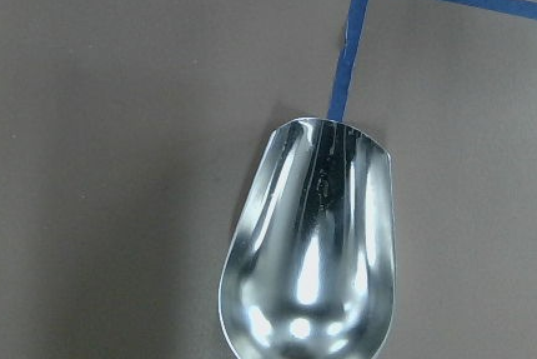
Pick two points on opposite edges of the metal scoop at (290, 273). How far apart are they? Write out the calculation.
True span ≈ 9.8 cm
Edges: (222, 273), (394, 273)
Apparent span = 394 − 222 = 172 px
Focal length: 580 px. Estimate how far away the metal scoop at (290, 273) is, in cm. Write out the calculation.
Depth = focal length × true span / apparent span = 580 × 9.8 / 172 = 33.0 cm
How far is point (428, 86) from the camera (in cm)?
35.2
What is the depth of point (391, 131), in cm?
35.3
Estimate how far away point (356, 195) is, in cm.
33.6
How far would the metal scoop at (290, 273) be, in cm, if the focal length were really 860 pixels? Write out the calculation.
Depth = focal length × true span / apparent span = 860 × 9.8 / 172 = 49.0 cm
